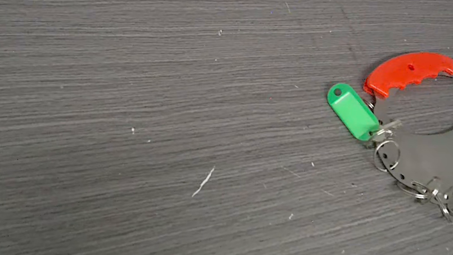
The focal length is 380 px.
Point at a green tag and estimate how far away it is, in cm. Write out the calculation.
Pixel: (355, 115)
Edge pixels: (334, 86), (371, 134)
Span in the image = √((371 − 334)² + (134 − 86)²) = 61 px
Physical span ≈ 4.6 cm
Distance from the camera = focal length × physical span / span in the image = 380 × 4.6 / 61 = 28.7 cm
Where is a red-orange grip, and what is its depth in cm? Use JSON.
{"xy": [412, 68], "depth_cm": 35.8}
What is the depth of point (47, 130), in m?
0.236
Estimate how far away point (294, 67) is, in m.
0.324
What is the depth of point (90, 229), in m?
0.213
